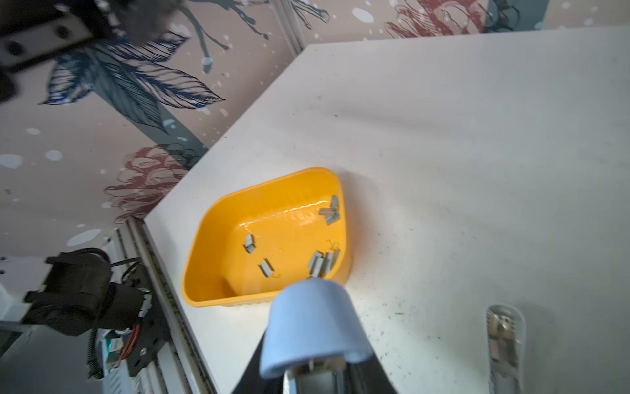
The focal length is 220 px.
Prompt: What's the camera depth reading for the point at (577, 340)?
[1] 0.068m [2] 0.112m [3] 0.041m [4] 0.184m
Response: 4

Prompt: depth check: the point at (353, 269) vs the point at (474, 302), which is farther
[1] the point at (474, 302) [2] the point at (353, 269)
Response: 2

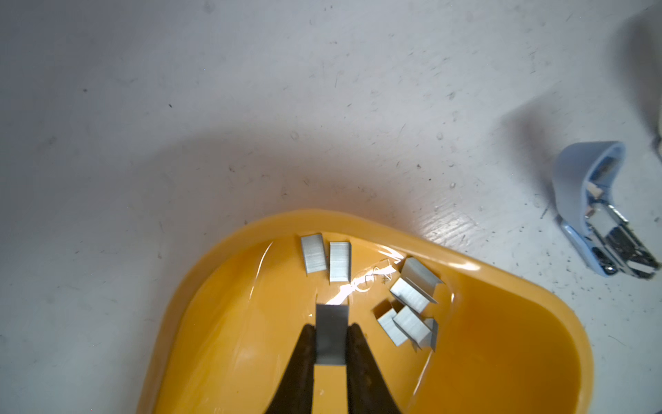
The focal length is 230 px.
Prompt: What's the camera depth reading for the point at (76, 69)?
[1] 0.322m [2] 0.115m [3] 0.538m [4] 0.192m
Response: 2

